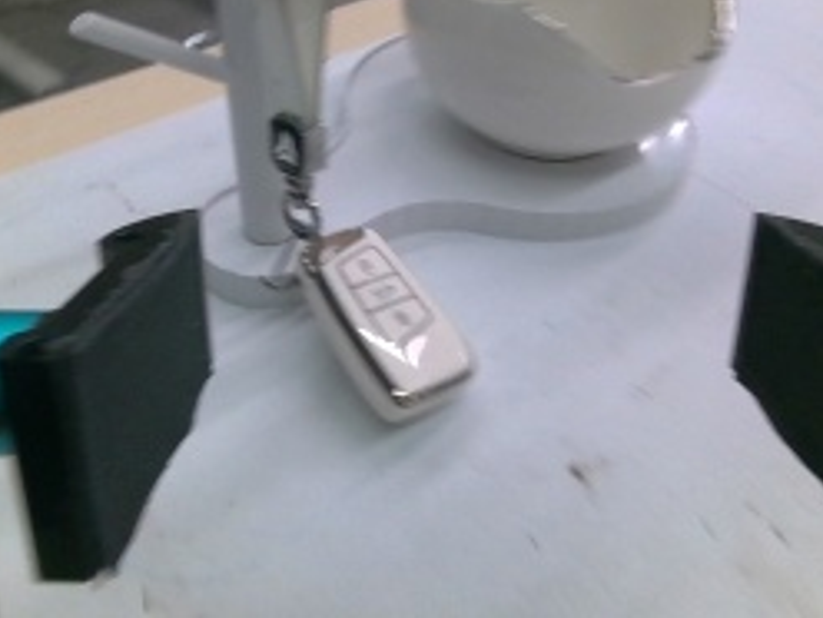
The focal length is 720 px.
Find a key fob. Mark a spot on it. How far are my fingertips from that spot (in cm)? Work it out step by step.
Where the fingertips would meet: at (463, 267), depth ~ 11.4 cm
Key fob: at (393, 340), depth ~ 22.6 cm
Ahead = object depth - fingertip depth = 22.6 - 11.4 = 11.2 cm
Right of the fingertips ~ -1.2 cm
Down from the fingertips ~ 3.0 cm
Total distance = sqrt(ahead**2 + right**2 + down**2) = sqrt(11.2**2 + (-1.2)**2 + 3.0**2) = 11.7 cm
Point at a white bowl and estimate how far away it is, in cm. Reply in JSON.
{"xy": [569, 8], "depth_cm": 34.2}
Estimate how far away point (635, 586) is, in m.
0.194
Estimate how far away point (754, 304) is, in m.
0.097
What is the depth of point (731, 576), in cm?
19.7
